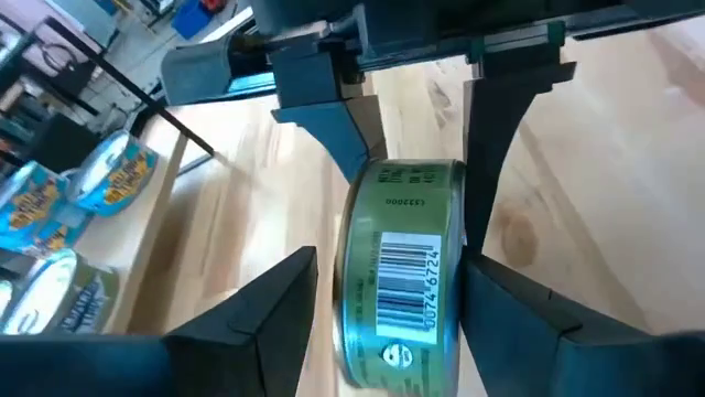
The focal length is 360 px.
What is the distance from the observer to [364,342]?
0.093m

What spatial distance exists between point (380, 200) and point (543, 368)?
0.177 feet

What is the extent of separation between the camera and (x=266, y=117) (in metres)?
0.393

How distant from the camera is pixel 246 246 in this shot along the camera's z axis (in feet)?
0.954

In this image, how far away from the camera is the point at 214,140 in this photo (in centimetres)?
43.0

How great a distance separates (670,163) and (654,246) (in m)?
0.043

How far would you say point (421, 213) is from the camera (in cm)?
9.4

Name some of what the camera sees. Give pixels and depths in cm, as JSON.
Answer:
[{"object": "tin", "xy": [402, 270], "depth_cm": 9.0}]

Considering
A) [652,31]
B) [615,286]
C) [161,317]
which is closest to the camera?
[615,286]

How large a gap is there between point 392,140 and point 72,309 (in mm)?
252

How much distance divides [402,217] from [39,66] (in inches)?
195.29

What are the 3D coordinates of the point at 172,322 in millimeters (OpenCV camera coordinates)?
(-149, 98, 289)

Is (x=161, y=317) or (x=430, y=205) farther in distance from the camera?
(x=161, y=317)

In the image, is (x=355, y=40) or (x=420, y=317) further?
(x=355, y=40)

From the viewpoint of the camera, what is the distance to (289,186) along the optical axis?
30.3cm

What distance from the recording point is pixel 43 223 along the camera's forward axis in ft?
1.115

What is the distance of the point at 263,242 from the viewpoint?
28.2 cm

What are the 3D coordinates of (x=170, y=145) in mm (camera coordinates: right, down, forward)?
(-194, -60, 374)
